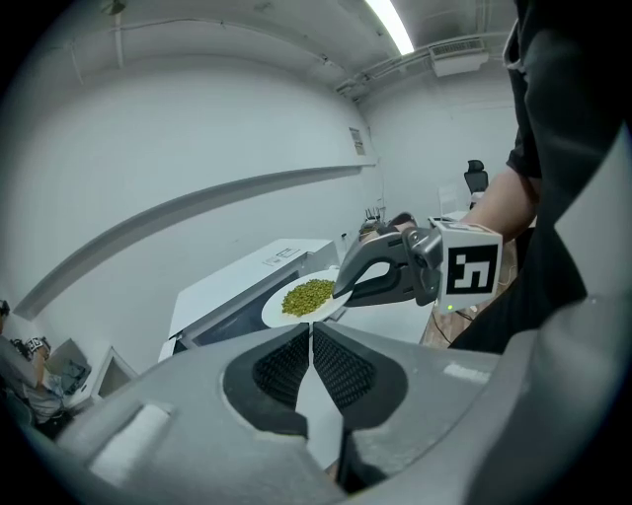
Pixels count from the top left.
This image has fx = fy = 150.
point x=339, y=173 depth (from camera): 2.28 m
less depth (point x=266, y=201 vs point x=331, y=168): point x=266, y=201
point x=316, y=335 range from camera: 0.10 m
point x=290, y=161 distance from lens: 1.48 m
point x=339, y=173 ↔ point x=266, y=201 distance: 1.44 m
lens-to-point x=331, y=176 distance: 2.16 m
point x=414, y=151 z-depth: 2.38 m
